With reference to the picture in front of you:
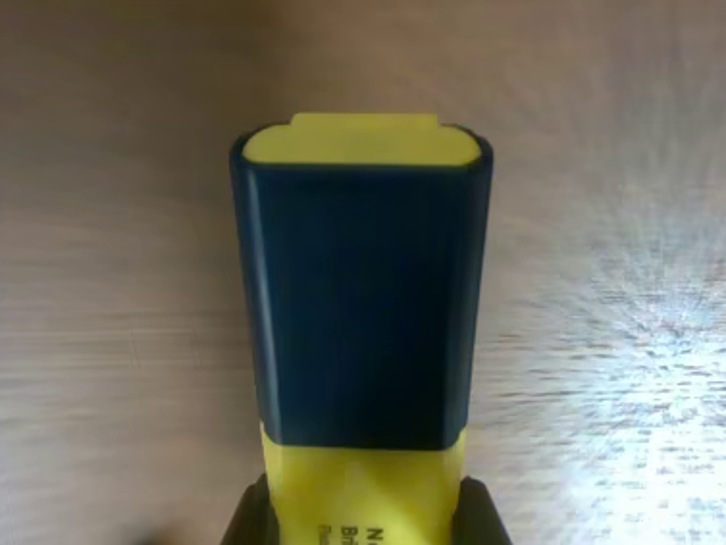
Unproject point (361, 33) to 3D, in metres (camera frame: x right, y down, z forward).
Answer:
(0.000, -0.039, 0.102)

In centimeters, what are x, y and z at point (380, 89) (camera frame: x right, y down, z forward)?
(0.3, -3.1, 10.6)

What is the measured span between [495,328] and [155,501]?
0.10 metres

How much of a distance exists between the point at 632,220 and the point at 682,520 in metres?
0.08

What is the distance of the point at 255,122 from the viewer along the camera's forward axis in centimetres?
11.0

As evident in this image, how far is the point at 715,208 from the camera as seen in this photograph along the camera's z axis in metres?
0.11

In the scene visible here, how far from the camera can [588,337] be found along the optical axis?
4.86 inches

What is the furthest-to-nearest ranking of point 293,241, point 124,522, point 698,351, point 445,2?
1. point 124,522
2. point 698,351
3. point 445,2
4. point 293,241

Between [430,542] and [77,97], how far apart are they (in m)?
0.09

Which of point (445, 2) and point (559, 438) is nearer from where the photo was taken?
point (445, 2)

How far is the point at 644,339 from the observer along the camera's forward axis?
0.12 m

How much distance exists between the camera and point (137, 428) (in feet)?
0.47

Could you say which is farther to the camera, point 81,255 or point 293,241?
point 81,255

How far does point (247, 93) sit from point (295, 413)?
0.205 feet

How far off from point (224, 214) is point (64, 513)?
0.317 feet

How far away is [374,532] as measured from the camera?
7.3 centimetres

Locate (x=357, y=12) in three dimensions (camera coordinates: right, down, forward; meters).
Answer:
(-0.001, -0.042, 0.101)

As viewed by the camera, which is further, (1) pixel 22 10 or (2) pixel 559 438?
(2) pixel 559 438

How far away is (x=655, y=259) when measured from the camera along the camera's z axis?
11.5 centimetres

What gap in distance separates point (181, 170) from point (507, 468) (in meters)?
0.09

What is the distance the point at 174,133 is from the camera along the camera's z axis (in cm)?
11.2

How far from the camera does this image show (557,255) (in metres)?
0.12

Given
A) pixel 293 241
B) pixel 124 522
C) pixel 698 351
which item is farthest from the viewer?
pixel 124 522
